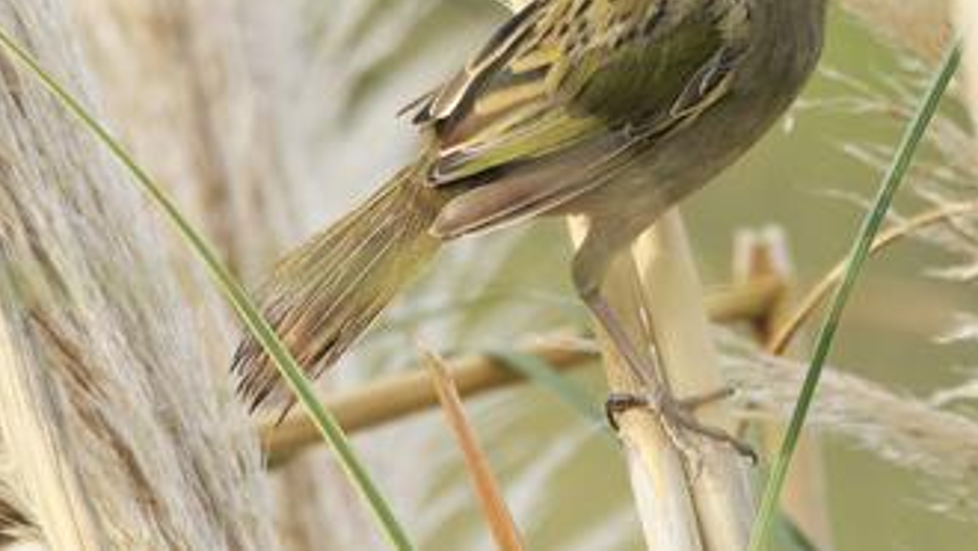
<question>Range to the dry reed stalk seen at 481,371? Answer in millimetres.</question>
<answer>About 762 mm.</answer>
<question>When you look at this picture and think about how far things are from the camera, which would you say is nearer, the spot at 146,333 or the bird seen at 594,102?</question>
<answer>That would be the spot at 146,333.</answer>
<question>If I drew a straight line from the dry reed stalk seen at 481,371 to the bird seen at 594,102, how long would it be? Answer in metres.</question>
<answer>Best guess: 0.076 m.</answer>
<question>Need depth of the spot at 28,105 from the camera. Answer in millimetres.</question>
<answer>605 mm or so.</answer>
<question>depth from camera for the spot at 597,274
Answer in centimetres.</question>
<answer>About 70.5 cm from the camera.</answer>
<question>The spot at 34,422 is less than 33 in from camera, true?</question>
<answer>yep</answer>
